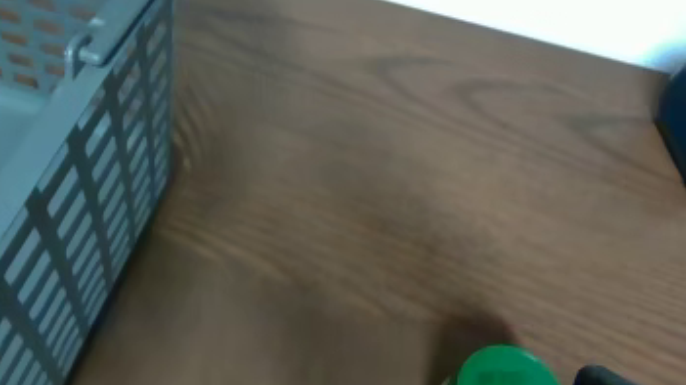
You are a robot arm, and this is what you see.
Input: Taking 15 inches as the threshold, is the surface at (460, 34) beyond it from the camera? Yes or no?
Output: Yes
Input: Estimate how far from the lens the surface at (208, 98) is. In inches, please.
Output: 23.3
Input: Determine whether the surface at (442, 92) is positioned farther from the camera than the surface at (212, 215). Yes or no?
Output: Yes
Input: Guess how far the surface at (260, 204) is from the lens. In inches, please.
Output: 21.2
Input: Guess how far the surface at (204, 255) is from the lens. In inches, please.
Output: 20.0
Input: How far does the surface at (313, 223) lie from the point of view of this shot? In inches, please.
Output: 21.1
